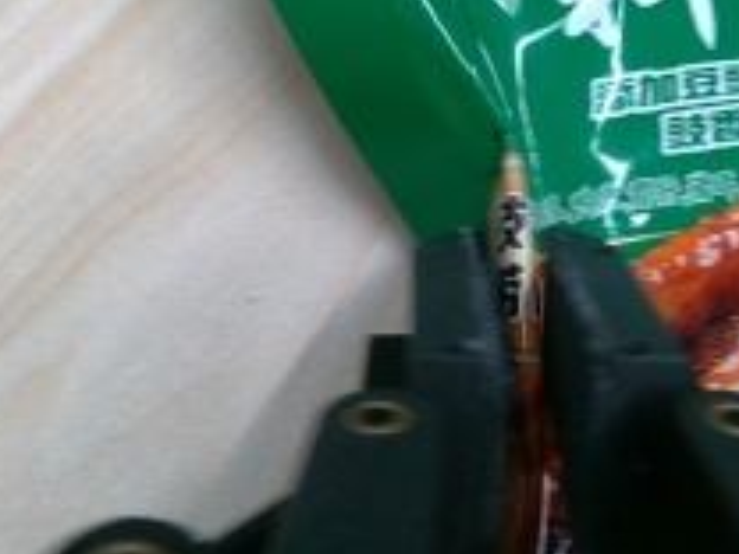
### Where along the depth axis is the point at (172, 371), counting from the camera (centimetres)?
11.4 cm.

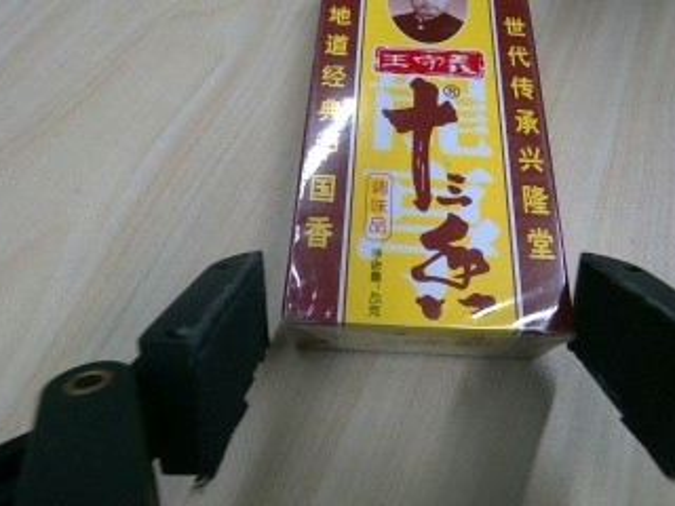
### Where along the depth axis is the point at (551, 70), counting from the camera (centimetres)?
14.3 cm.

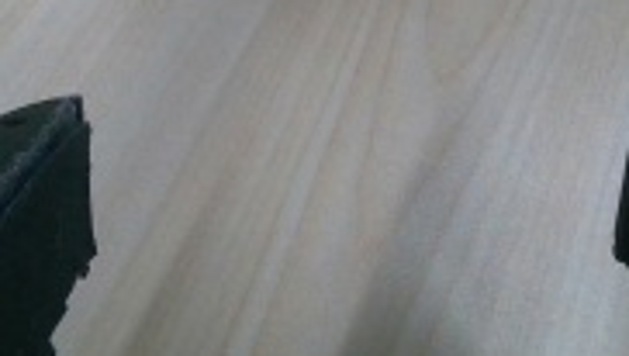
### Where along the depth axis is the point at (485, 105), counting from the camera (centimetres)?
15.1 cm.

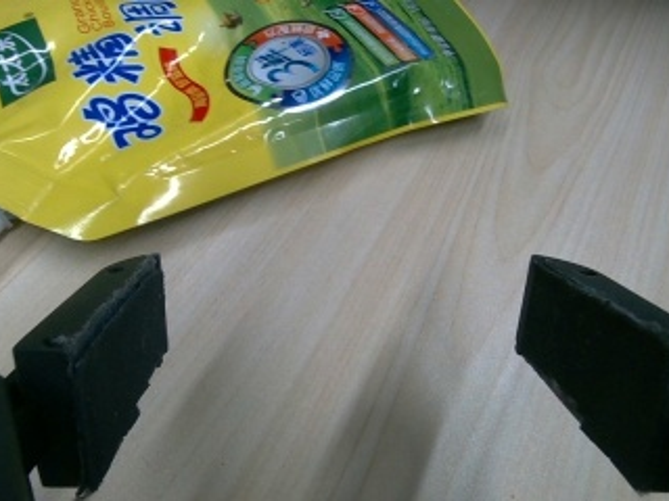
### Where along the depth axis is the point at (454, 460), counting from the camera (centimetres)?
11.8 cm.

